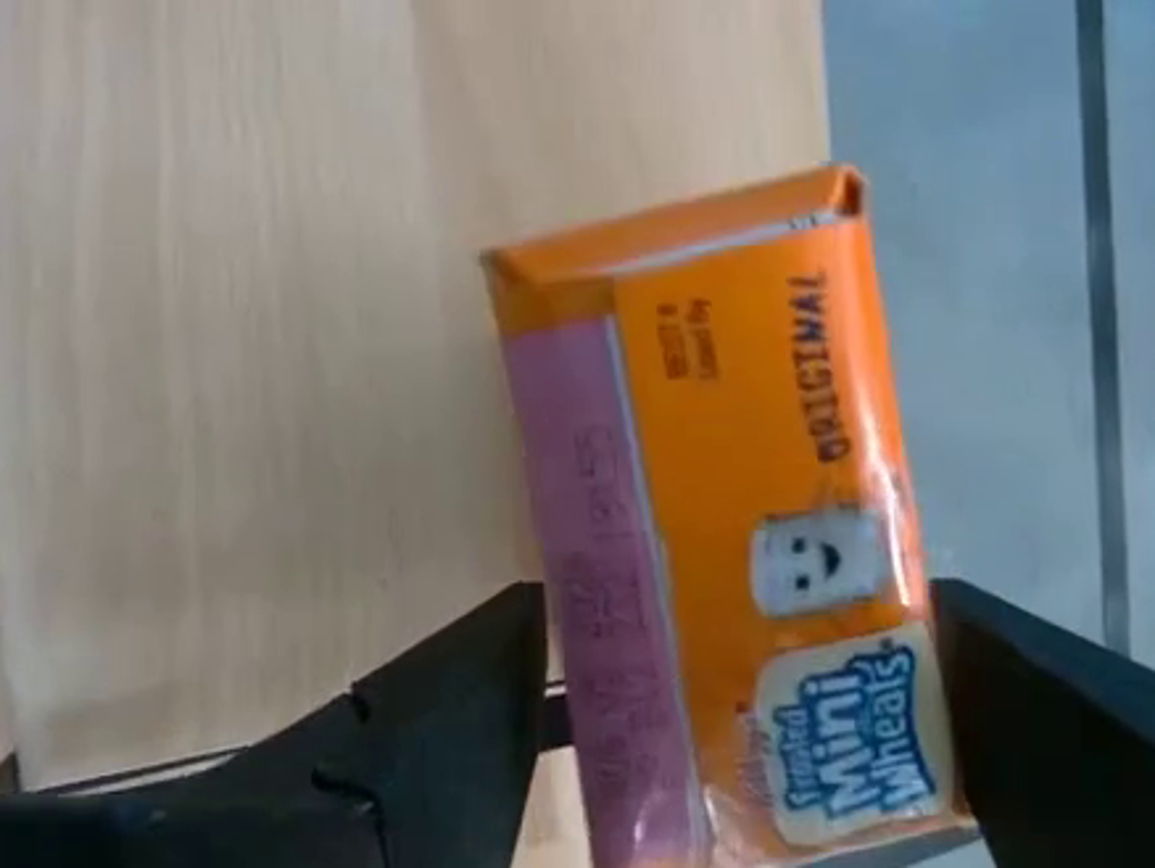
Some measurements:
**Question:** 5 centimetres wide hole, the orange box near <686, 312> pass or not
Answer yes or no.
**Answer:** Yes.

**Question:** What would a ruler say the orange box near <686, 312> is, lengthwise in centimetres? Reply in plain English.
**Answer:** Along its longest axis, the orange box near <686, 312> measures 6.9 centimetres.

